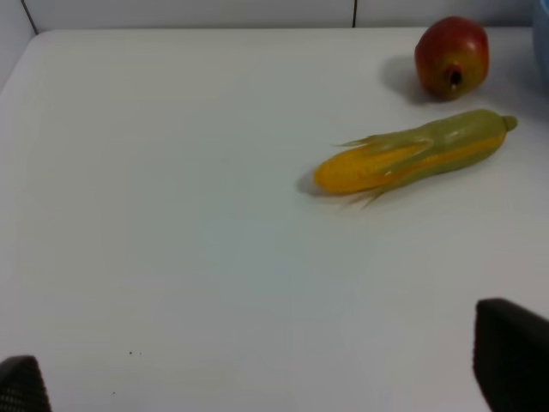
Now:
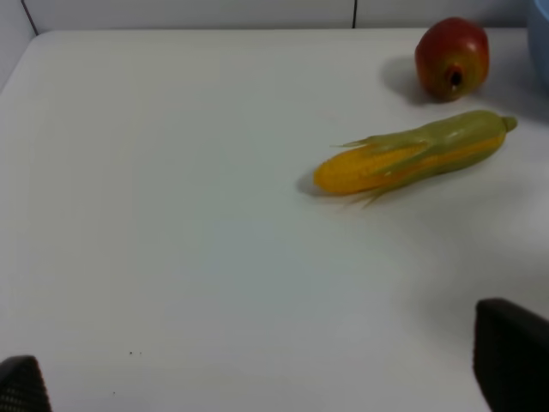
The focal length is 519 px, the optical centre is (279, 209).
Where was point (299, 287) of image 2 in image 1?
[299, 286]
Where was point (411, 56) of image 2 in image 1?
[411, 55]
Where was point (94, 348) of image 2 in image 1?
[94, 348]
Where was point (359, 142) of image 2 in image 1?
[360, 142]
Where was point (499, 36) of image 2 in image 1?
[502, 35]
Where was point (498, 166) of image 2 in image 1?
[499, 165]
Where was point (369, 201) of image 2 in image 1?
[369, 200]
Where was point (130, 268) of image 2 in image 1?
[130, 267]
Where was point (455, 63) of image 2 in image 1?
[455, 63]
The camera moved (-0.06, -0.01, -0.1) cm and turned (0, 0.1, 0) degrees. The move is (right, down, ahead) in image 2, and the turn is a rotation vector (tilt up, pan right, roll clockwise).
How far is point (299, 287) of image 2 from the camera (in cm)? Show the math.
Match in image 1: (299, 286)
Lens distortion: small
Corrected for the turn = (299, 286) rotated by (0, -0.1, 0) degrees = (298, 286)
Disparity in x = 298 - 299 = -1 px, too small to triangulate
Depth ≈ 38.2 cm
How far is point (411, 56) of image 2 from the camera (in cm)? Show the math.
Match in image 1: (411, 55)
Lens distortion: small
Corrected for the turn = (411, 55) rotated by (0, -0.1, 0) degrees = (410, 55)
Disparity in x = 410 - 411 = -1 px, too small to triangulate
Depth ≈ 56.9 cm
